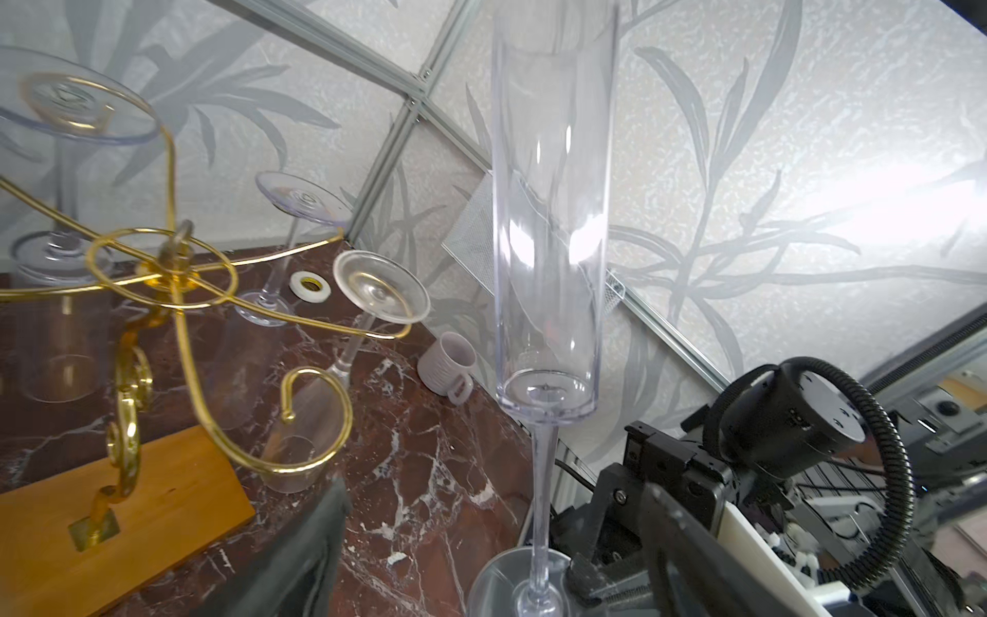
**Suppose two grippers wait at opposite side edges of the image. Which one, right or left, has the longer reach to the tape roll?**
right

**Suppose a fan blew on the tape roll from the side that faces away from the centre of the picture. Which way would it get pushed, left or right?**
right

